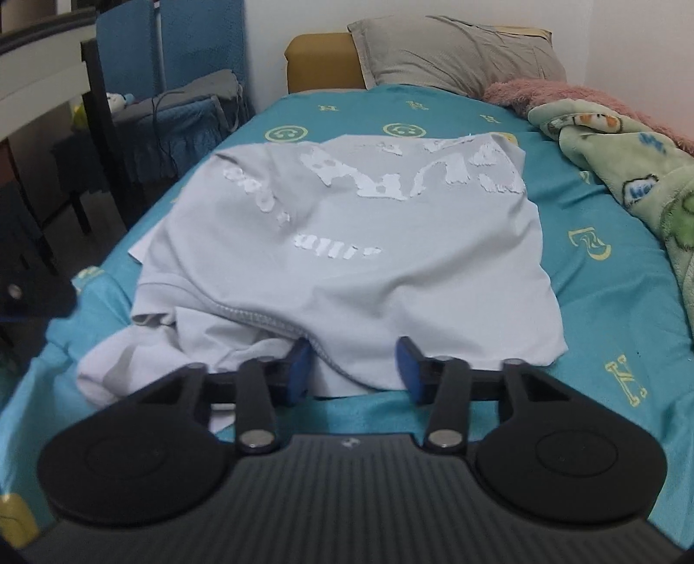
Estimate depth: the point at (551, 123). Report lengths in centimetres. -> About 51.1 centimetres
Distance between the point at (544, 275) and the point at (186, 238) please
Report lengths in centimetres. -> About 23.1 centimetres
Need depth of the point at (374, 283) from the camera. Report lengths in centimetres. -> About 16.5 centimetres
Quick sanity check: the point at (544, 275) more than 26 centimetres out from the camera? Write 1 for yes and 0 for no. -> 0
